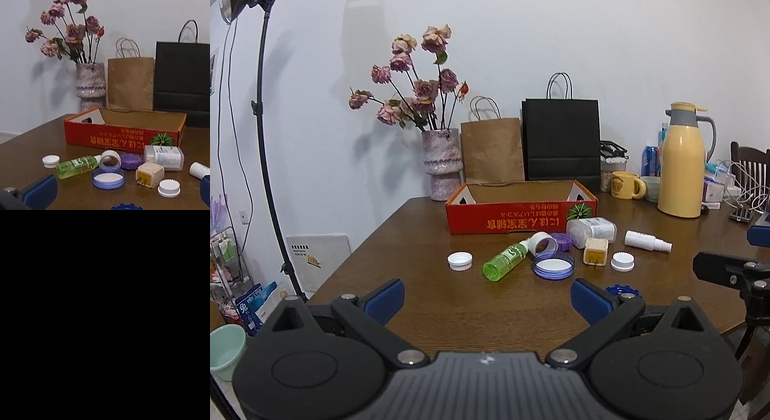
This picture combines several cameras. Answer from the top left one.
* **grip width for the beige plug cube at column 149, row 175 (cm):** 5.4
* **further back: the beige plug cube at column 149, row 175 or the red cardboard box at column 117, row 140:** red cardboard box
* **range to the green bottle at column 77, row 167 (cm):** 43.8
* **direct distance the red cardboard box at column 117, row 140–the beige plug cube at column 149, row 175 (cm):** 19.7
